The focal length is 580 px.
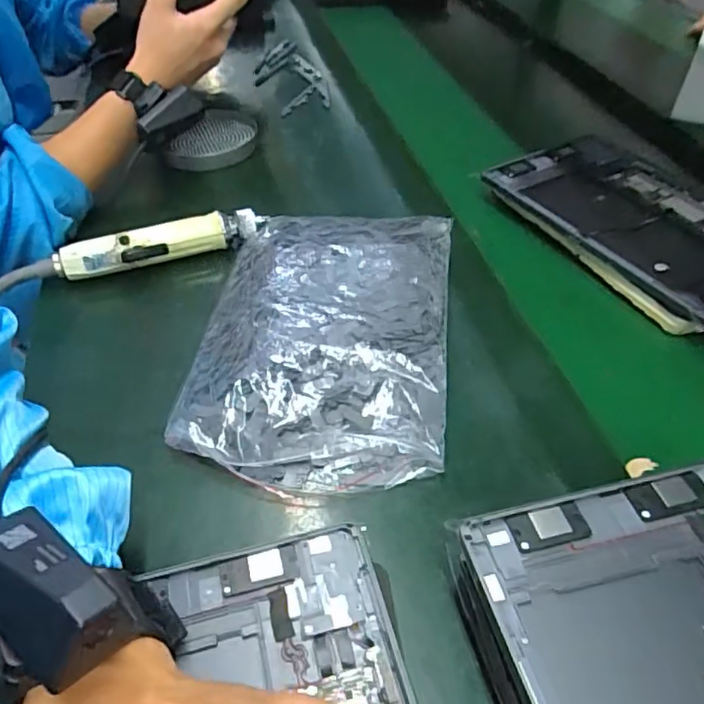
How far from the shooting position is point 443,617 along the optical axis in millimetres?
313

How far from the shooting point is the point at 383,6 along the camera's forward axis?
3.536ft

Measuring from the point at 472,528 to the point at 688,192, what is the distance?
47.1 cm

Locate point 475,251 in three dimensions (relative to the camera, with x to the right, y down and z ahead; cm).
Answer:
(11.7, -9.7, 56.1)

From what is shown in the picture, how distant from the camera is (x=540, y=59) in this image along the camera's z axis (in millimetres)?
973

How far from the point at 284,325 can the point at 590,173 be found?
1.259 feet

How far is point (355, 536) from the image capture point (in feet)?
1.025

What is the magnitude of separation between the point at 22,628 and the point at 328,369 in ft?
0.808

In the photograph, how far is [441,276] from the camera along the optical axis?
0.486m

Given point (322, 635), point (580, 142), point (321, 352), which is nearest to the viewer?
point (322, 635)

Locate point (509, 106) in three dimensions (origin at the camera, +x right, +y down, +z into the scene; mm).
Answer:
(282, -444, 1062)

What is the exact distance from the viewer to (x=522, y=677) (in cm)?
24.3

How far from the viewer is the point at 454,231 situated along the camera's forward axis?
1.824 ft

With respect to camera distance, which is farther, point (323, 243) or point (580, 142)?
point (580, 142)

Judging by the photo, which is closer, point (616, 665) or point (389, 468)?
point (616, 665)

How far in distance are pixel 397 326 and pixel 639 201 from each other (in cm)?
31.3

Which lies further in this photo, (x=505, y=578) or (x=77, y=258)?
(x=77, y=258)

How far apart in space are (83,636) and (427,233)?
1.364ft

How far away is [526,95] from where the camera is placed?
1.039m

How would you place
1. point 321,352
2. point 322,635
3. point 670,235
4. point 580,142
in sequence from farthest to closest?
1. point 580,142
2. point 670,235
3. point 321,352
4. point 322,635

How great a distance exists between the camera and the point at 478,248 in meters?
0.564

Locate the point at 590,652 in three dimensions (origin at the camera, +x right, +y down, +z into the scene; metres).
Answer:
(0.102, 0.130, 0.255)

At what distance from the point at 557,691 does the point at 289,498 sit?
0.178 meters
